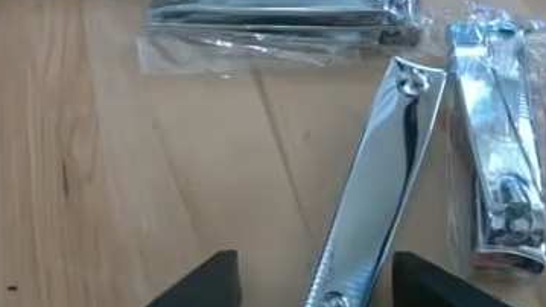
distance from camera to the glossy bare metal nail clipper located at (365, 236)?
It's 0.104 meters away.
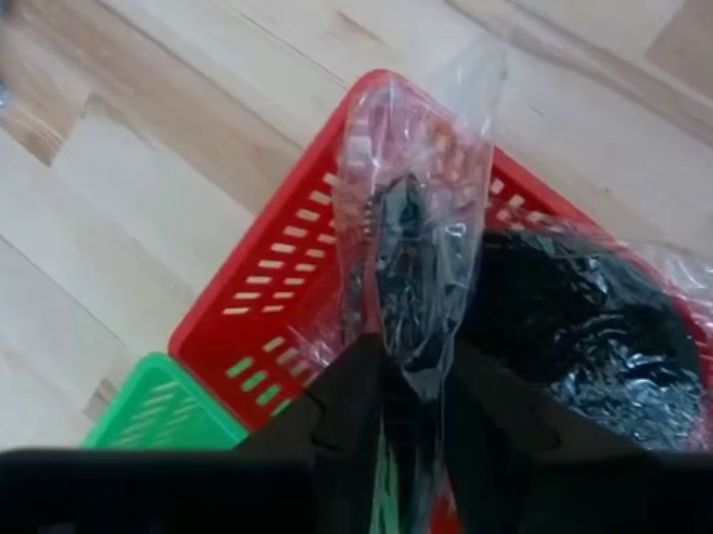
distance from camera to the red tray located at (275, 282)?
It's 0.170 meters away.
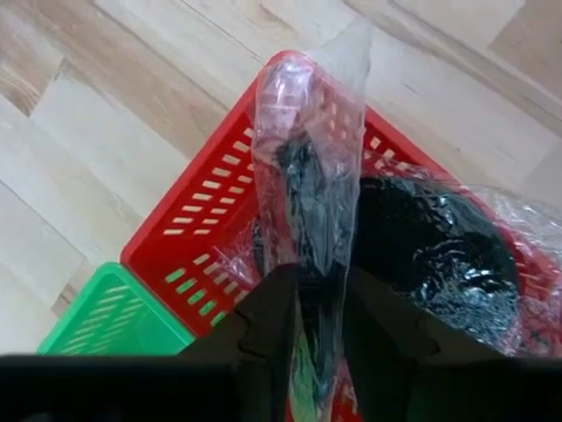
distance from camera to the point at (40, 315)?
It's 0.238 meters away.
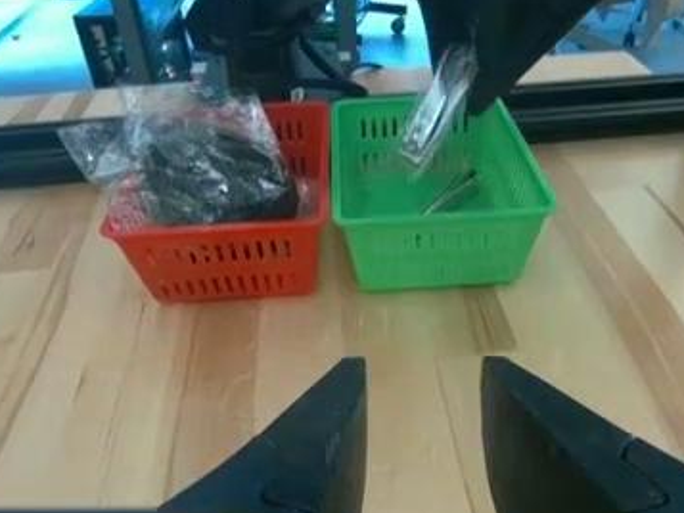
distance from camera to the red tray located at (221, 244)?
It's 0.319 meters away.
